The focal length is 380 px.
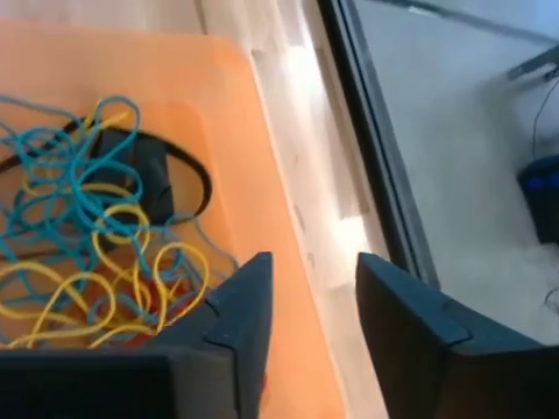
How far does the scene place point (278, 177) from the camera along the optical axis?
0.242 m

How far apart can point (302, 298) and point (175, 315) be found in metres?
0.079

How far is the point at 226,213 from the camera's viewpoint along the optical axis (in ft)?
0.924

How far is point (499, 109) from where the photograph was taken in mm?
2382

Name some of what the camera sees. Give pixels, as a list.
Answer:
- rubber bands [78, 221]

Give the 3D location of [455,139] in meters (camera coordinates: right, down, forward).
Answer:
(0.970, -0.387, 2.063)

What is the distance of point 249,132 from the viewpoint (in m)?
0.259

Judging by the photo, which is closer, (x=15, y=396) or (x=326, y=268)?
(x=15, y=396)

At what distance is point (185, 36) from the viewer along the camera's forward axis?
0.222m

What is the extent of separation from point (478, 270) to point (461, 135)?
75.0cm

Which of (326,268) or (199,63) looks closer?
(199,63)

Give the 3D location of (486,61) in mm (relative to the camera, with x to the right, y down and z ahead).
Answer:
(1356, -974, 2445)

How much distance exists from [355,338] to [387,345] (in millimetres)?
250

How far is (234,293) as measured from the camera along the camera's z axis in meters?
0.078

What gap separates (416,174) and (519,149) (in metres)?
1.093

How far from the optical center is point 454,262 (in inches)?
71.60

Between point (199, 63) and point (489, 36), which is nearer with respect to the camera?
point (199, 63)

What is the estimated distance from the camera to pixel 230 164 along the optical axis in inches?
11.47
